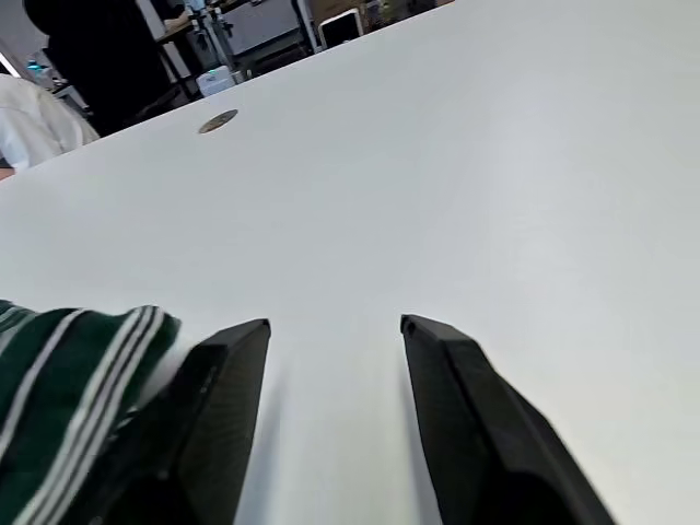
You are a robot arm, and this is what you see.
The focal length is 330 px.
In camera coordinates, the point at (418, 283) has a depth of 0.151 m.
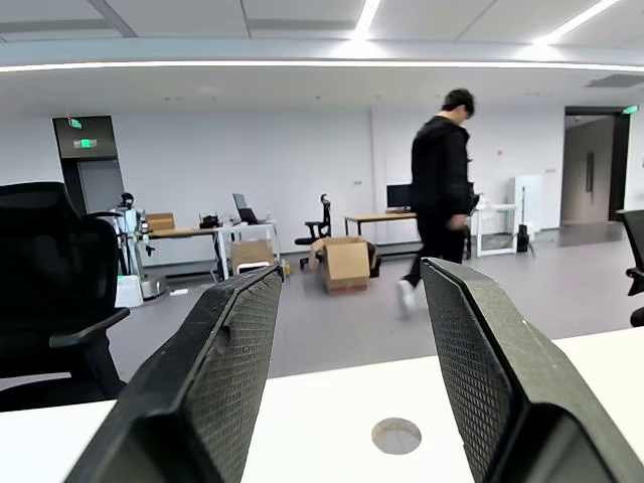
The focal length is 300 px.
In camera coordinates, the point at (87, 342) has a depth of 0.871 m.
